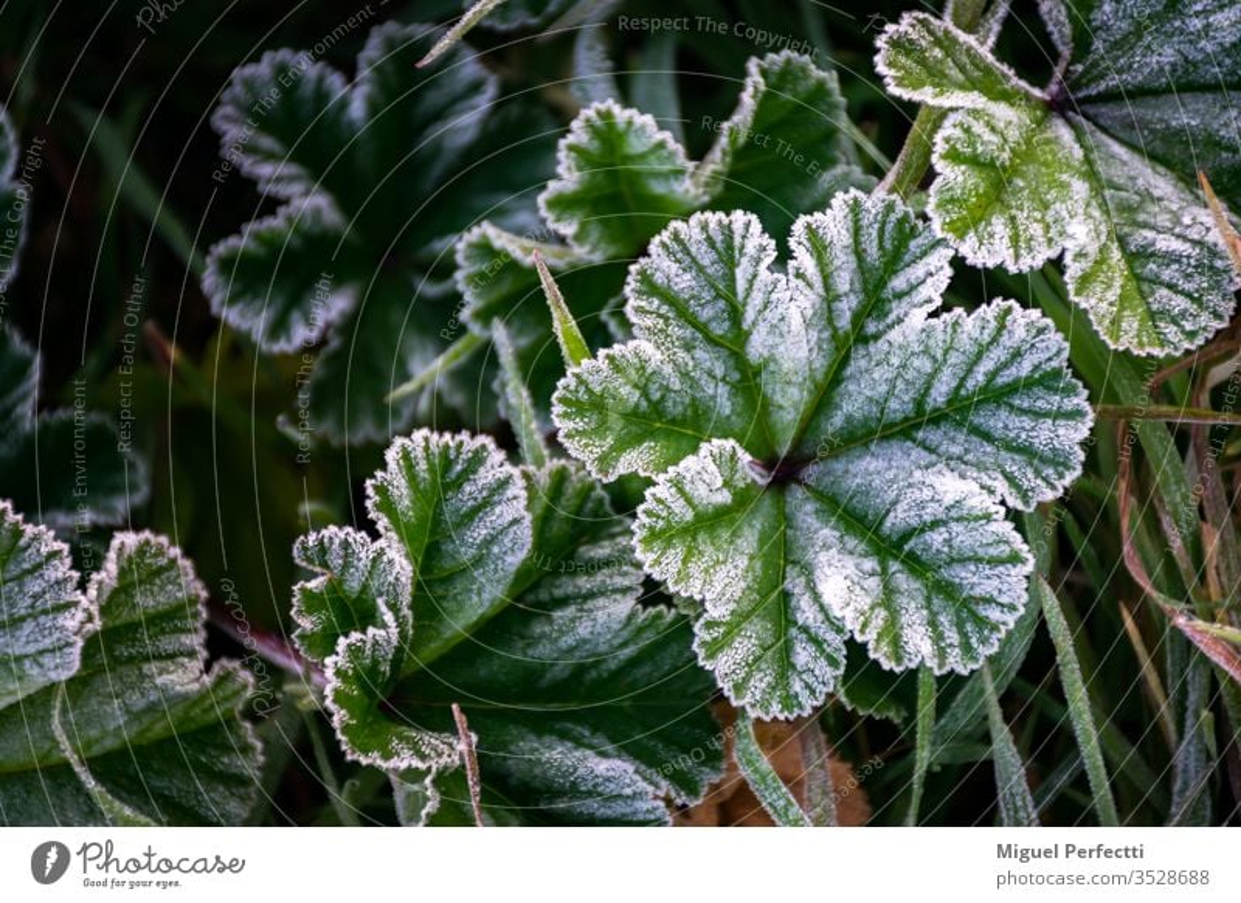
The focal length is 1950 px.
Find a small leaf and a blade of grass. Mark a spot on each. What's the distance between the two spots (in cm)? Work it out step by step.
Small leaf: at (368, 217), depth ≈ 29.9 cm
Blade of grass: at (1078, 706), depth ≈ 29.2 cm
Offset across the image ≈ 13.0 cm
Depth offset = 29.9 - 29.2 = 0.7 cm
Straight-line distance = sqrt(offset across the image^2 + depth offset^2) = sqrt(13.0^2 + 0.7^2) = 13.0 cm
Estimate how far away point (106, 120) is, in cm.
30.5
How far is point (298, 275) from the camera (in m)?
0.296
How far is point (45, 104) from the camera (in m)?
0.304
